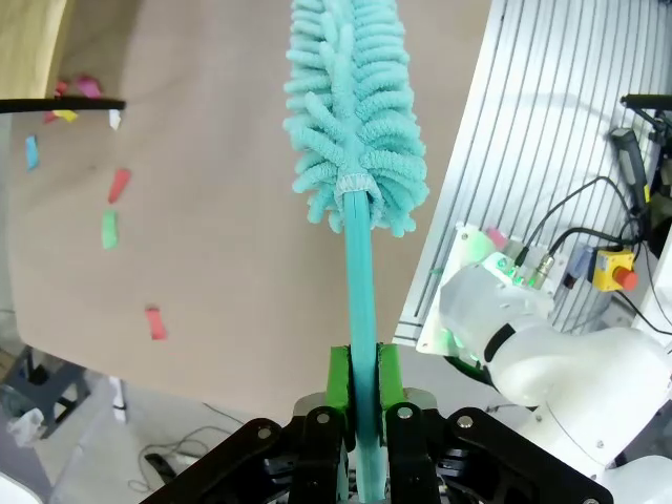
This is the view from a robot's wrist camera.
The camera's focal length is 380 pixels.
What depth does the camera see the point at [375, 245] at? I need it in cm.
45.6 centimetres
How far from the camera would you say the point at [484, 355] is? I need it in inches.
18.3 inches
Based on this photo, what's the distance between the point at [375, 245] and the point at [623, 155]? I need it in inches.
20.1 inches
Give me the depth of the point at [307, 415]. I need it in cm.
10.5 centimetres
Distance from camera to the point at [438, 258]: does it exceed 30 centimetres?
yes
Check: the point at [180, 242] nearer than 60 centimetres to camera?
yes
